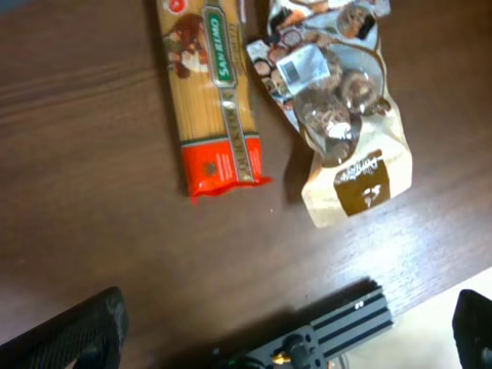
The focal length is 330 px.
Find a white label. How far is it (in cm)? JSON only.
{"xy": [301, 67], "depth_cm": 36.2}
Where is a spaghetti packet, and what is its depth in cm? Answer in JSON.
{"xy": [199, 22], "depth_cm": 32.0}
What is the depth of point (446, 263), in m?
0.460
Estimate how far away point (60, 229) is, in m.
0.342
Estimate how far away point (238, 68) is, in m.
0.347
